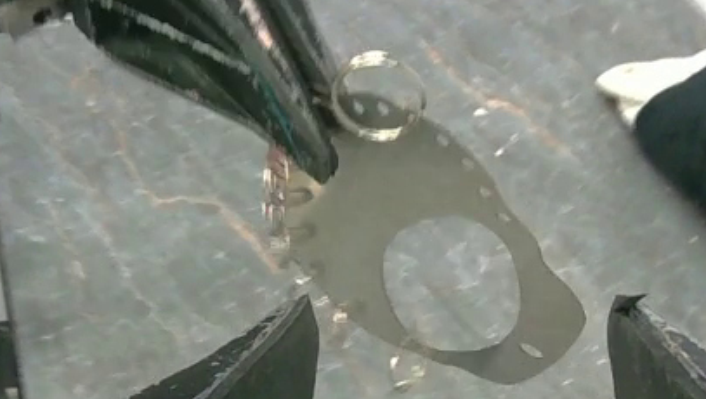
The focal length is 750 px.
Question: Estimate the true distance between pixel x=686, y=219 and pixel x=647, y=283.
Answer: Close to 8.4cm.

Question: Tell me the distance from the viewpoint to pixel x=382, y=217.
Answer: Looks like 23.0cm.

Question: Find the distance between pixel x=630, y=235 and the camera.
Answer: It's roughly 58.9cm from the lens.

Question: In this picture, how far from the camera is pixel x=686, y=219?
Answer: I'd say 60.2cm.

